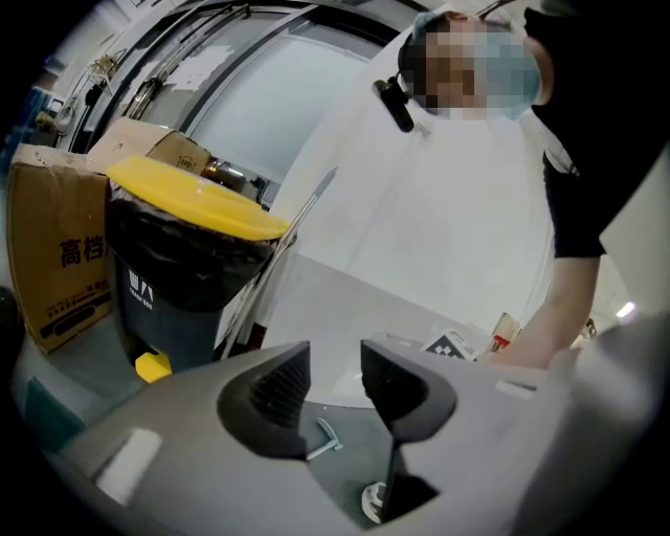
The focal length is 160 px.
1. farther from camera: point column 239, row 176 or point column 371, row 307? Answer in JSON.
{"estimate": "point column 239, row 176"}
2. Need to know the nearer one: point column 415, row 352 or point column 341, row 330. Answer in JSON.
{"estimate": "point column 415, row 352"}
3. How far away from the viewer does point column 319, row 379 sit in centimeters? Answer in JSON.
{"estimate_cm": 44.1}
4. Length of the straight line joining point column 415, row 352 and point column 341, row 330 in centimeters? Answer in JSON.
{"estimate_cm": 36.5}
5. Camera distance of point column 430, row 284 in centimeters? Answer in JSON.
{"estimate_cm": 73.0}
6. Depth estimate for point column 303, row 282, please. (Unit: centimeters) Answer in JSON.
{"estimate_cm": 38.8}
